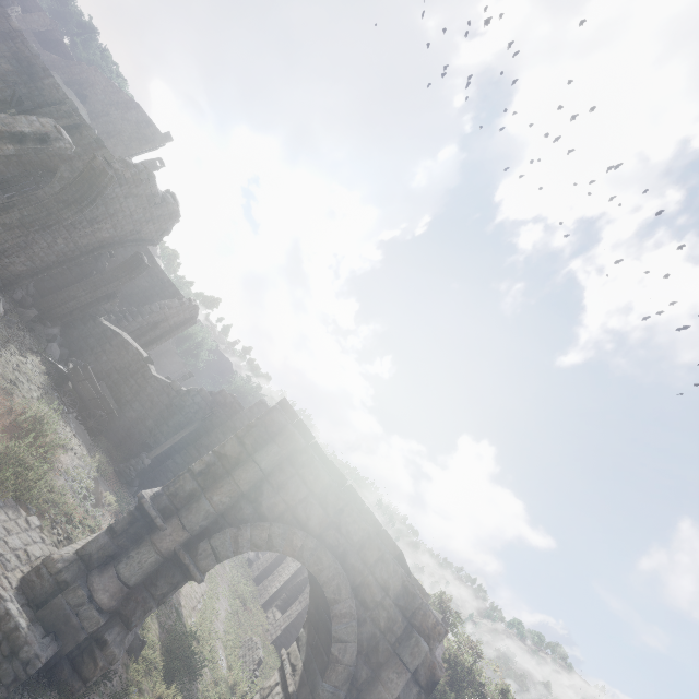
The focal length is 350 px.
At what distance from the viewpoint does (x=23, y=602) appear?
20.6ft

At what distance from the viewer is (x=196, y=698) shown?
29.7 ft

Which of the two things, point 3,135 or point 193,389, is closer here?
point 3,135

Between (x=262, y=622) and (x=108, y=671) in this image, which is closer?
(x=108, y=671)

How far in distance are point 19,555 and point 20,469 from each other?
6.41 feet

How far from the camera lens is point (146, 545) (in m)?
7.23

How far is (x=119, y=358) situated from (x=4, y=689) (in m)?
14.6

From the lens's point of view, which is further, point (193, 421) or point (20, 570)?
point (193, 421)

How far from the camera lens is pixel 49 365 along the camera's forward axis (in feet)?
47.5

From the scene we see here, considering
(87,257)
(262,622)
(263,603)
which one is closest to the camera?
(87,257)

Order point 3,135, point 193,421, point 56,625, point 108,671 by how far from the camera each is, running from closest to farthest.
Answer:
point 56,625, point 108,671, point 3,135, point 193,421

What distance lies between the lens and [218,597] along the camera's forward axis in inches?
647

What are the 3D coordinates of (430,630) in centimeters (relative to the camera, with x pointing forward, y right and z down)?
(854, 199, 687)

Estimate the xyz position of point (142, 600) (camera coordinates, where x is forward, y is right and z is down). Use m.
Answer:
(7.20, -4.26, 5.16)

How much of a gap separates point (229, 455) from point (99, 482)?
7.42 metres

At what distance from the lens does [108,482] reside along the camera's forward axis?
13305 mm

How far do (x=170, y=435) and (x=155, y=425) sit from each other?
2.92ft

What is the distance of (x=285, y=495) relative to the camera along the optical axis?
8.56 metres

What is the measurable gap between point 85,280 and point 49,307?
6.52 ft

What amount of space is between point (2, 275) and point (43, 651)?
13020 millimetres

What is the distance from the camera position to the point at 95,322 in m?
17.7

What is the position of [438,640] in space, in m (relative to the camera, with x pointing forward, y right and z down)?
(8.52, 2.17, 7.10)

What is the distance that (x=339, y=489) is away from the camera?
8.91m
